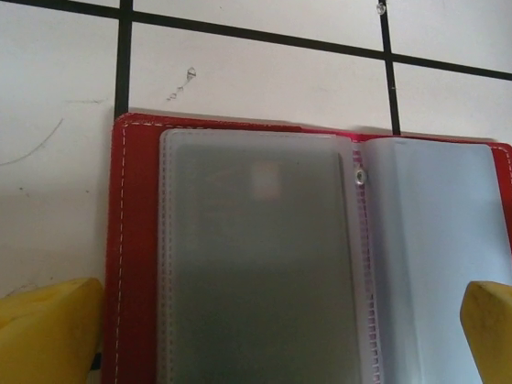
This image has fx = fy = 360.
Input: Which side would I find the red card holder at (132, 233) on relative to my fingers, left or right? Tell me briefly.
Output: That's left.
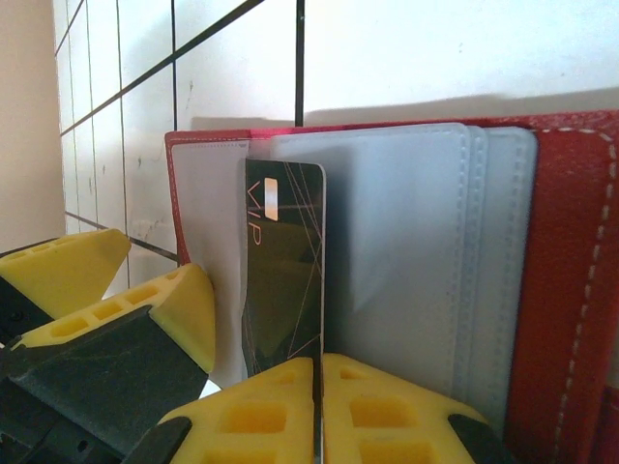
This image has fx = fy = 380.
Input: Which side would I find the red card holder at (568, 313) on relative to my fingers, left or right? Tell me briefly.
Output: That's right.
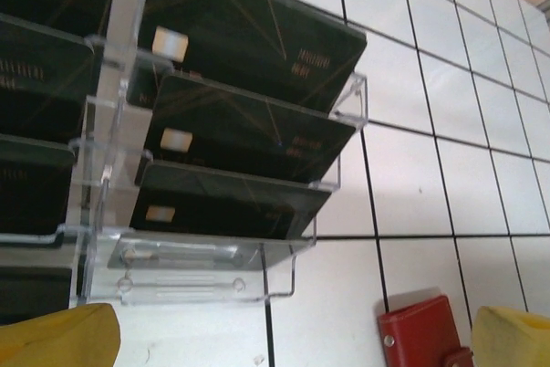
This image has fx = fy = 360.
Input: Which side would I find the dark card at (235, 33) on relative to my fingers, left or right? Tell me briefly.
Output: That's left.
